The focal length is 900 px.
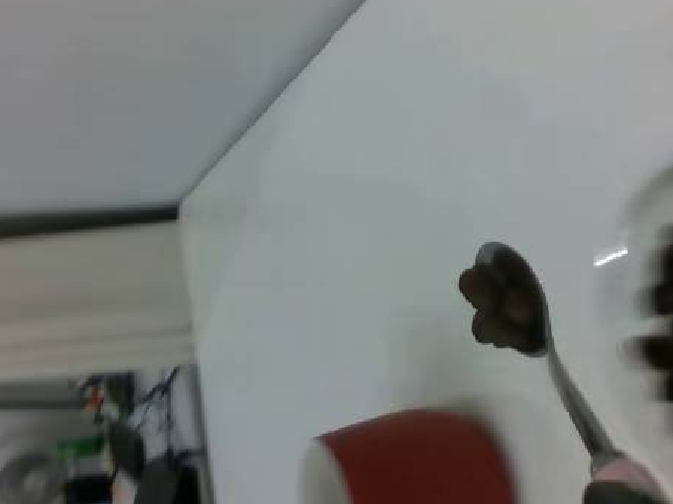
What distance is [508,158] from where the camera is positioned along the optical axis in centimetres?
41.3

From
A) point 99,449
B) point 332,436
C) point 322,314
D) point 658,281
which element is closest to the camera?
point 658,281

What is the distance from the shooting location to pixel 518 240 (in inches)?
16.15

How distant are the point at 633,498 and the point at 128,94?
2.047ft

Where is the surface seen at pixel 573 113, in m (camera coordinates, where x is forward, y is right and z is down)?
(0.367, 0.094, -0.055)

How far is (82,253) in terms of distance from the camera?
106.3 cm

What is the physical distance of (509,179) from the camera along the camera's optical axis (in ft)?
1.353

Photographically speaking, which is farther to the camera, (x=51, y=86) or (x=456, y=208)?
(x=51, y=86)

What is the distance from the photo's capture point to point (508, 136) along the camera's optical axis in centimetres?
41.1

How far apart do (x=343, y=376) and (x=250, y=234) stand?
0.222 m

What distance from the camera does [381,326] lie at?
1.837 ft

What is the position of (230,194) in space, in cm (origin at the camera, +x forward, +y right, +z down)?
(86.4, -10.1, -5.5)

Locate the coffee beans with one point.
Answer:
[499,307]

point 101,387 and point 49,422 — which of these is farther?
point 49,422

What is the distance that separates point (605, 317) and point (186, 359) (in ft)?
2.618

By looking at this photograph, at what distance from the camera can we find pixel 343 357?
624mm

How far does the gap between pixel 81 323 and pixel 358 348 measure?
0.558 metres

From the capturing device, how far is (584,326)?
0.372m
